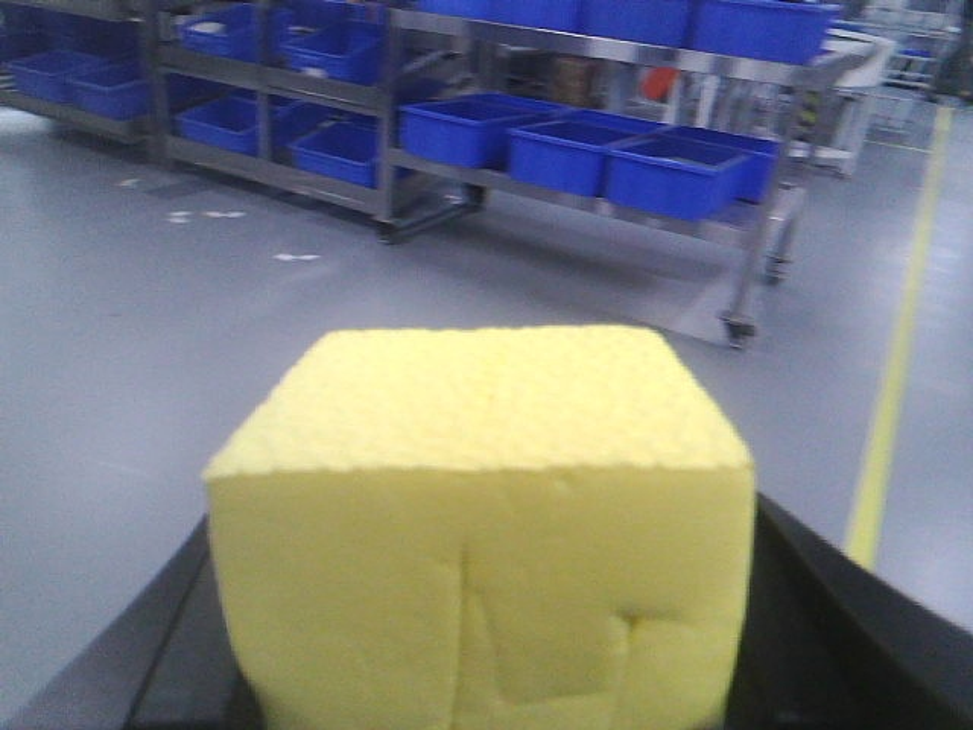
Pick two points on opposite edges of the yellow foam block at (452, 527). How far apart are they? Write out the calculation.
Physical size ≈ 5.7 cm
Edge pixels: (209, 527), (753, 527)
Apparent size = 753 − 209 = 544 px
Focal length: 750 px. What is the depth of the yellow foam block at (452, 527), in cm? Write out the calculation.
Distance from the camera = focal length × physical size ÷ apparent size = 750 × 5.7 ÷ 544 = 7.9 cm
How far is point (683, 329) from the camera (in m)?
2.466
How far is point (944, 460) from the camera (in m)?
1.896
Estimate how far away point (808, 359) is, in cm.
233.0
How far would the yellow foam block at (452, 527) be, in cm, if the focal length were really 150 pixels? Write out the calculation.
Distance from the camera = focal length × physical size ÷ apparent size = 150 × 5.7 ÷ 544 = 1.6 cm
